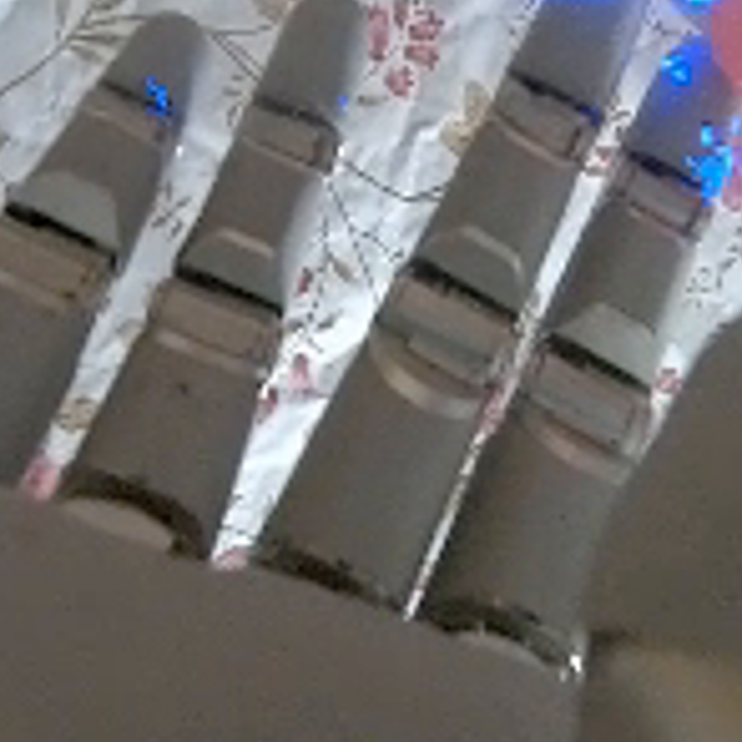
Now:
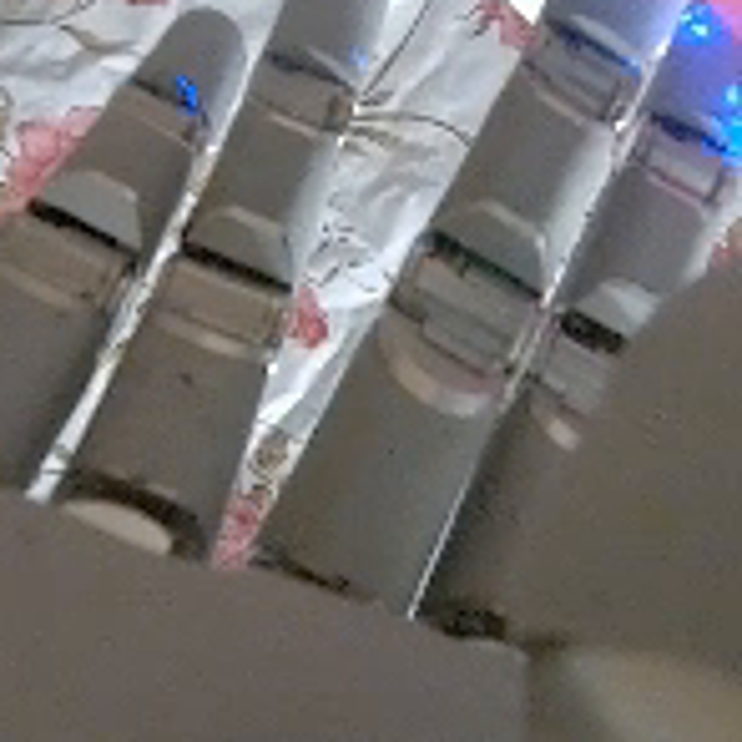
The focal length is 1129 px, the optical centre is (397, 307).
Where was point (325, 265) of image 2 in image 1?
hidden
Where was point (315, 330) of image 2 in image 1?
hidden
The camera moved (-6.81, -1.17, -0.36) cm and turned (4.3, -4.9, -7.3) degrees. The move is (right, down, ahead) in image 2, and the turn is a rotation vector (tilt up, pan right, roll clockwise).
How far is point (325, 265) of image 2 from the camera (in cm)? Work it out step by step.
Same point in image 1: hidden, so can't triangulate
Depth ≈ 58.2 cm
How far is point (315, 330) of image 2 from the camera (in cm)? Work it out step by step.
Same point in image 1: hidden, so can't triangulate
Depth ≈ 58.1 cm
